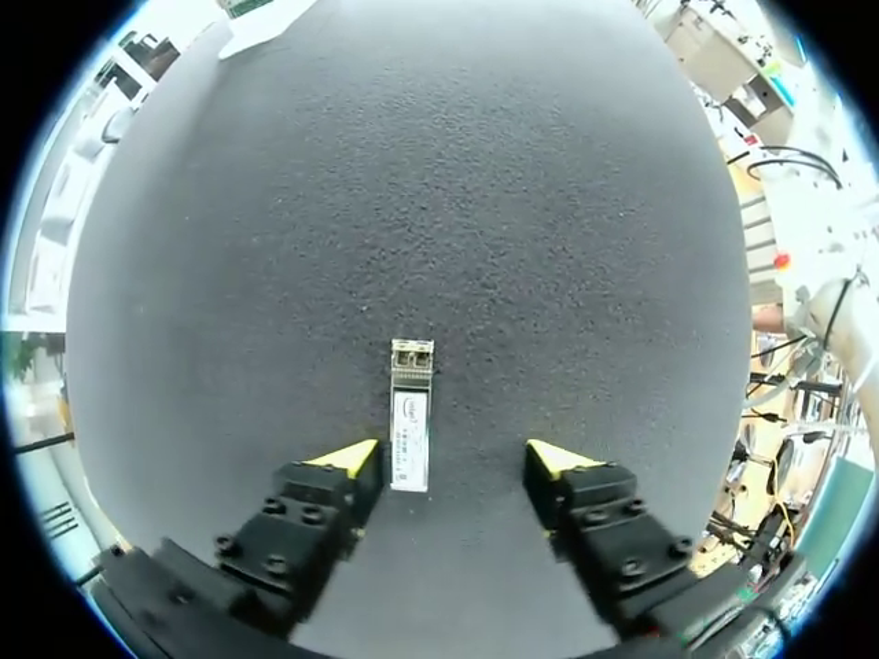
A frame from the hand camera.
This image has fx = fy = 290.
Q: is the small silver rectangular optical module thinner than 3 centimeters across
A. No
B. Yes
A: B.
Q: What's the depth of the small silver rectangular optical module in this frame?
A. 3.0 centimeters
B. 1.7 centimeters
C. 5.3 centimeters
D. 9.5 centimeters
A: D.
